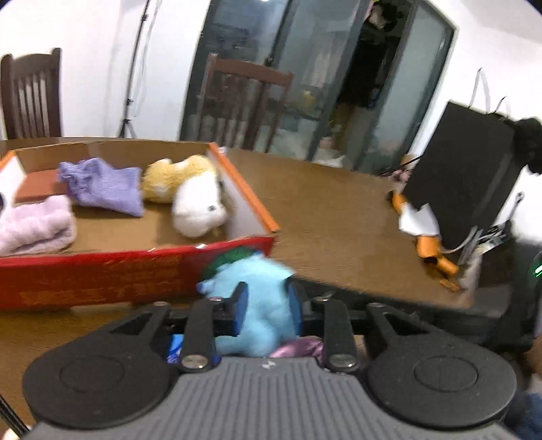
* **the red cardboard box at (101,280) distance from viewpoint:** 15.7 centimetres
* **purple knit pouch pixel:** (101,186)
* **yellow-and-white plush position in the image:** (189,200)
